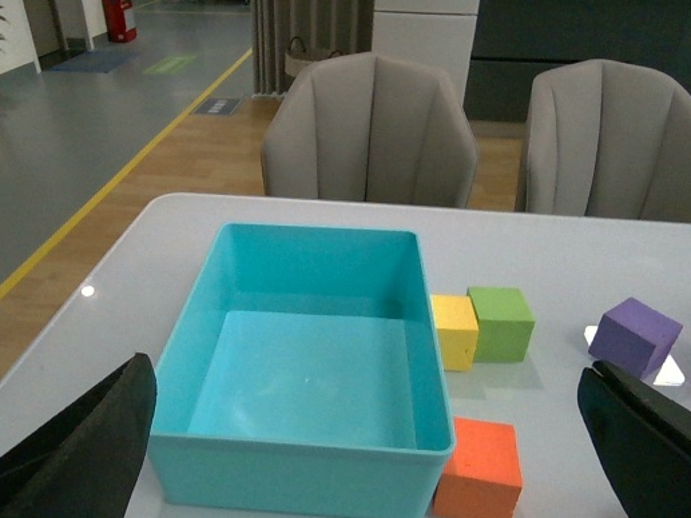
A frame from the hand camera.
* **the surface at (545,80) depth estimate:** 1023 millimetres
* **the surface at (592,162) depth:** 1054 millimetres
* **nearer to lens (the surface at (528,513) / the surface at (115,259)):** the surface at (528,513)
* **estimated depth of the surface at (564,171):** 1050 millimetres
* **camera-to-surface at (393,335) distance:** 645 millimetres
